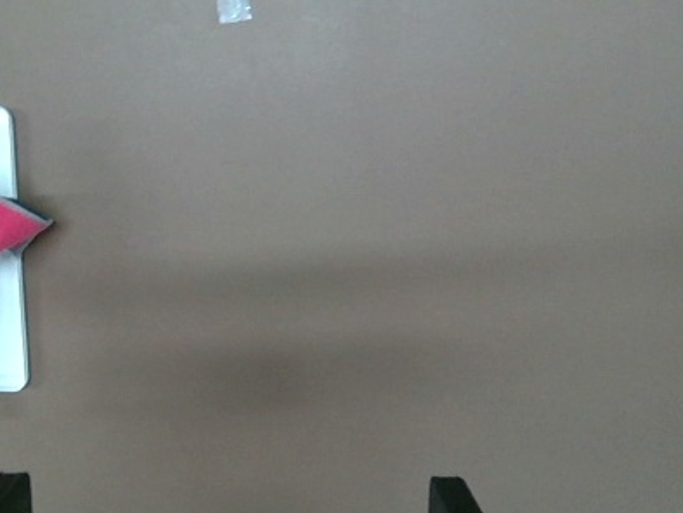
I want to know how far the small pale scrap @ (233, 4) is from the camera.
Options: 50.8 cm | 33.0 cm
50.8 cm

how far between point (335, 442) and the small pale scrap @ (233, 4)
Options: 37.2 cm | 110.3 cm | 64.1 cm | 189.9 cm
37.2 cm

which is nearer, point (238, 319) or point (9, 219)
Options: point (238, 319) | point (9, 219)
point (9, 219)

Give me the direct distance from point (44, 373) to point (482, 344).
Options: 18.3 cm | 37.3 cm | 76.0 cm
37.3 cm

